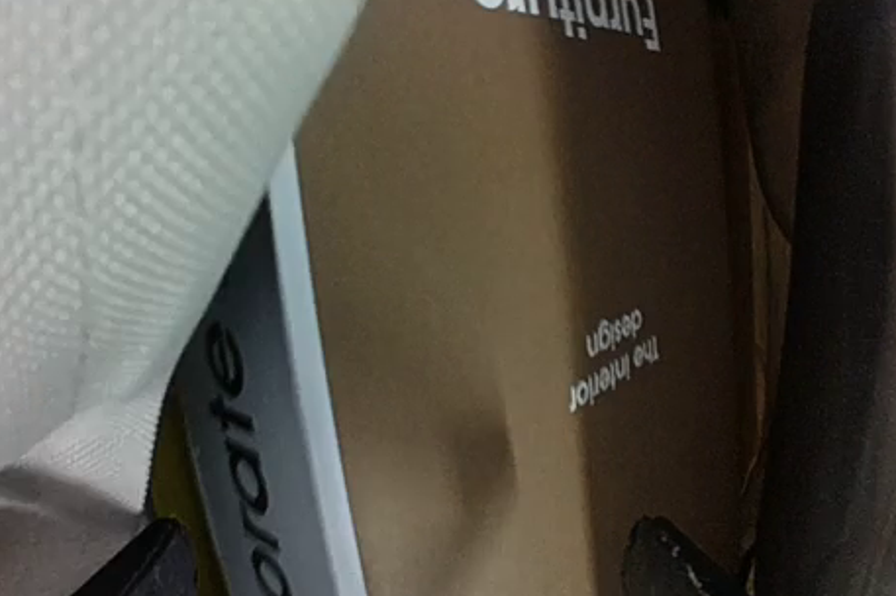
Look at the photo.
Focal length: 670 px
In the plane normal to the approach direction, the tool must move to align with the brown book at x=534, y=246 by two centimetres to the right and three centimetres up.
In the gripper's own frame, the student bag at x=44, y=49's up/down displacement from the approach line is eight centimetres up.
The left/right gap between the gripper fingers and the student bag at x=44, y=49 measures three centimetres to the left.
